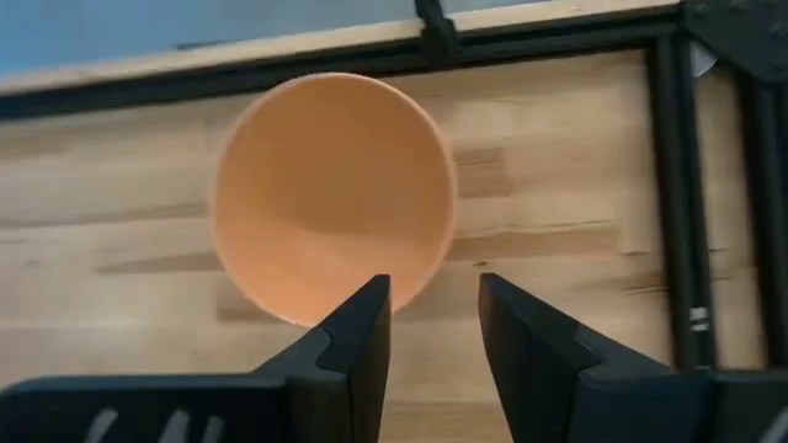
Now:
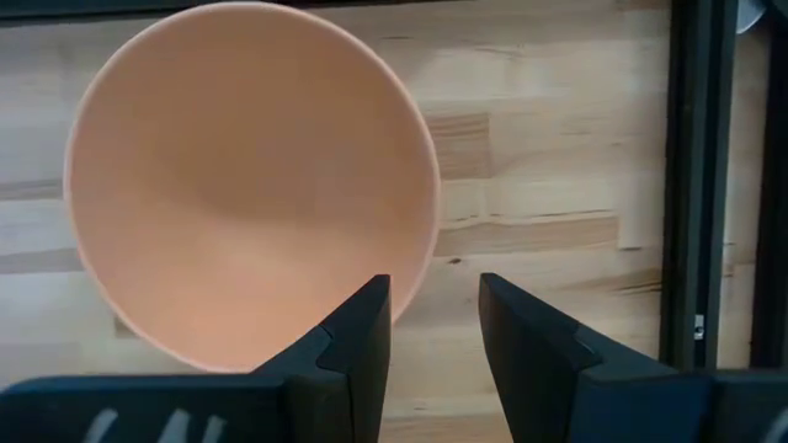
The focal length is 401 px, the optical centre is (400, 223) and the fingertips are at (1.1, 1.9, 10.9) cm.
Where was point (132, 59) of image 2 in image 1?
[257, 118]
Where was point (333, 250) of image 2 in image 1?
[384, 253]
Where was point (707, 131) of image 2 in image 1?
[683, 151]
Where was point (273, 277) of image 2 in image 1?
[340, 273]
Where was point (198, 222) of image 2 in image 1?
[297, 233]
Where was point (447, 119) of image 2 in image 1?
[470, 153]
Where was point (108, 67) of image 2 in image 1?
[240, 123]
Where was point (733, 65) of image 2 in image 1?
[695, 102]
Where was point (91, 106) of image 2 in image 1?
[229, 154]
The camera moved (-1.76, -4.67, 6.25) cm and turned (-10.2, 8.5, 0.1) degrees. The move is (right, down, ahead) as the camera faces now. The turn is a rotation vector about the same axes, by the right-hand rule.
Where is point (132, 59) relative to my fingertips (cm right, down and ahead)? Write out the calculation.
In image 1: (257, 118)
Lens distortion: too large to triangulate
Depth ~ 15.5 cm
Right of the camera ~ -10.5 cm
Down from the camera ~ -6.4 cm
Offset = (right, down, depth) - fingertips = (-10.5, -6.4, 15.5) - (1.1, 1.9, 10.9) = (-11.6, -8.3, 4.6) cm
Is that point where the fingertips would close? no
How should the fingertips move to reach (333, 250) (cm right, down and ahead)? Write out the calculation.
In image 1: (384, 253)
Lens distortion: small
Corrected for the turn = (384, 253) rotated by (10.2, -8.5, -0.1) degrees = (323, 181)
Shift in y = 181 - 250 = -69 px
Pixels from centre = 181 - 223 = -42 px
Depth = (focal length * move down - pixels from centre * move ahead) / shift = (401 * (-4.67) - (-42) * 6.25) / (-69) = (-1872.67 - (-262.5)) / (-69) = -1610.17 / (-69) = 23.3 cm
Right of the camera = (x - centre x) * depth / focal length = (333 - 400) * 23.3 / 401 = -3.9 cm
Down from the camera = (y - centre y) * depth / focal length = (250 - 223) * 23.3 / 401 = 1.6 cm
Offset = (right, down, depth) - fingertips = (-3.9, 1.6, 23.3) - (1.1, 1.9, 10.9) = (-5.0, -0.3, 12.4) cm
Is that point where the fingertips would close? no
